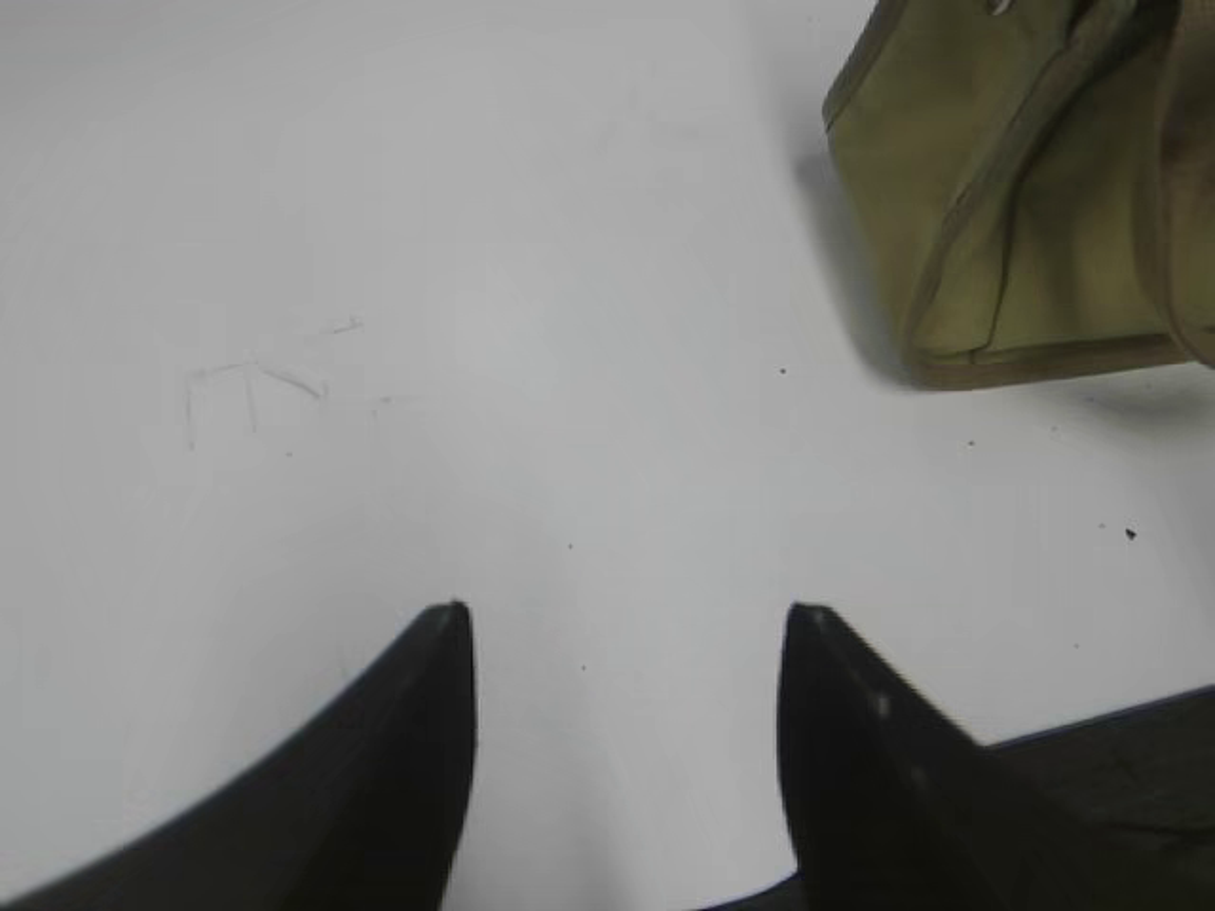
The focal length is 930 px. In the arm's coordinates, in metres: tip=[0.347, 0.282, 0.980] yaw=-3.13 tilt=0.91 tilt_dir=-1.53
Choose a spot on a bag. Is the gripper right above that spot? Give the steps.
Bag: at (1007, 190)
Spot straight below the gripper: (635, 865)
Error right in the image ~ 0.125 m
Error up in the image ~ 0.194 m
Image right, in the arm's axes = (cos(yaw), sin(yaw)) = (cos(-3.13), sin(-3.13)) = (-1.000, -0.012)
Image up, in the arm's axes = (-sin(yaw), cos(yaw)) = (0.012, -1.000)
Move = error right * image right + error up * image up = 0.125 * (-1.000, -0.012) + 0.194 * (0.012, -1.000) = (-0.123, -0.196) m
Target = tip + move = (0.347, 0.282) + (-0.123, -0.196) = (0.224, 0.086) m
Distance to move = sqrt((-0.123)**2 + (-0.196)**2) = 0.231 m
Lined up (within 0.02 m)? 0.231 >= 0.02, so no
